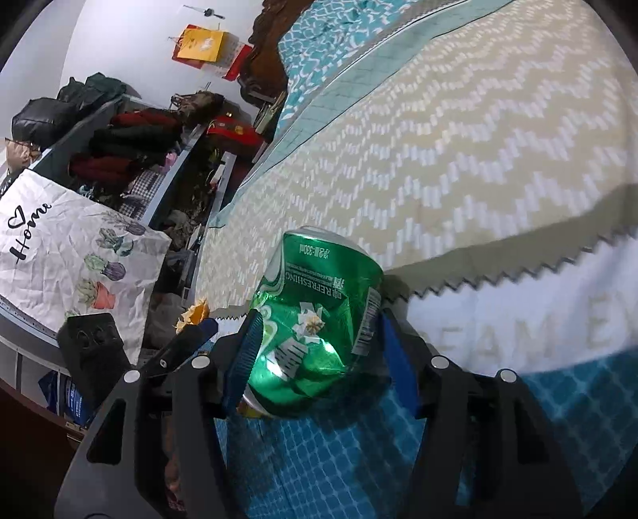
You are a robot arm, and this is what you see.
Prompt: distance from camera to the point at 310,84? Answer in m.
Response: 0.596

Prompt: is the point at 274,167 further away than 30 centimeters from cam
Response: yep

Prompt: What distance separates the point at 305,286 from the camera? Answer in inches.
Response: 4.6

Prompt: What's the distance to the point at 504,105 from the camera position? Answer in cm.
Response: 10.1

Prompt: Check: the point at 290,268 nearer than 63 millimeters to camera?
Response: nope

